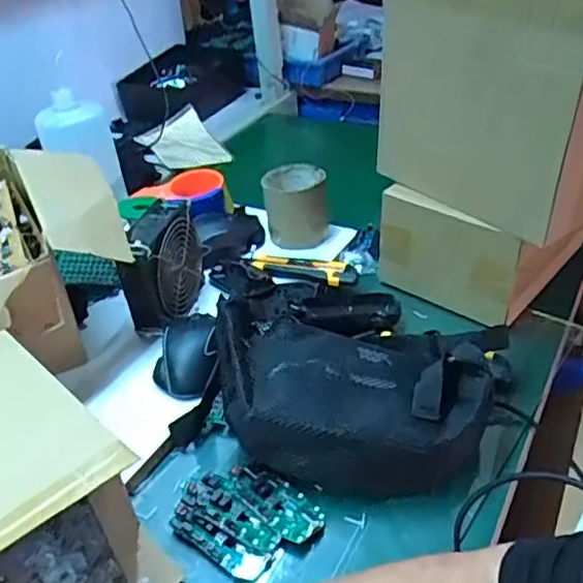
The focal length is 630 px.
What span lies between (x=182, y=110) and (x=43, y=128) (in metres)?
0.429

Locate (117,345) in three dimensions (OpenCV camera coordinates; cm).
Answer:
(-19.9, 6.2, 71.5)

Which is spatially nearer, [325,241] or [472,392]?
[472,392]

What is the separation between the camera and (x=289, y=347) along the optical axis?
0.598 metres

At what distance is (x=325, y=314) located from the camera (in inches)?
27.43

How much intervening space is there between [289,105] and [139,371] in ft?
3.012

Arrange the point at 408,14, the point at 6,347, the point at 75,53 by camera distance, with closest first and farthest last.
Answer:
1. the point at 6,347
2. the point at 408,14
3. the point at 75,53

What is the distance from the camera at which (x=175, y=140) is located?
1.238 meters

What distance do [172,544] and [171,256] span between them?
1.024 ft

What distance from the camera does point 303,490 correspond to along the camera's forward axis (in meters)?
0.541

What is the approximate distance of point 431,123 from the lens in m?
0.778

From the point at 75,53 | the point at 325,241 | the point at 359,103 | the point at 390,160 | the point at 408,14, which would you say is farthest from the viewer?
the point at 359,103

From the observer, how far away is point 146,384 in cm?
65.1

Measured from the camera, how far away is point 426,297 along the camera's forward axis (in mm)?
743

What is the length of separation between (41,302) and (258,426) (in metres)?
0.229

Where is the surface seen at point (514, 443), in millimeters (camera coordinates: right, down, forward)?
(206, 141, 577)

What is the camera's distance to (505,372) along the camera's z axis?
2.022ft

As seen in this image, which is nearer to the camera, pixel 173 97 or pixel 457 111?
pixel 457 111

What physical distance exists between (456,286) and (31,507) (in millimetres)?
491

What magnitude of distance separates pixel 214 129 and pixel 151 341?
1.009 m

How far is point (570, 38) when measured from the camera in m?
0.516

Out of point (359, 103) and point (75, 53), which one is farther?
point (359, 103)

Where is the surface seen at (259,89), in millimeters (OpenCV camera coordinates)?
(-73, -470, 1453)
